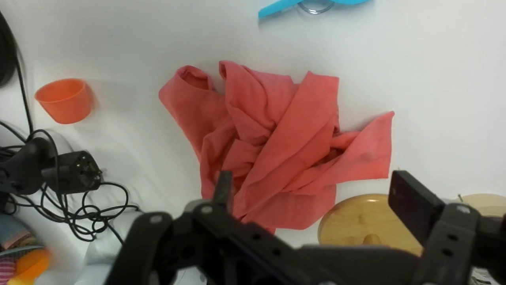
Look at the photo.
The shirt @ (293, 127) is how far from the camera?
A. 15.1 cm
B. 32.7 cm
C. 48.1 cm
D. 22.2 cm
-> B
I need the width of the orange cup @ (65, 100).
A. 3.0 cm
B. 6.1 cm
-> B
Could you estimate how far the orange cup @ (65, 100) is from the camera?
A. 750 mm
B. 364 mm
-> B
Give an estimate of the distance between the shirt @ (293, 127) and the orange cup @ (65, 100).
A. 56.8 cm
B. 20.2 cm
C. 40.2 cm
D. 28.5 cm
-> D
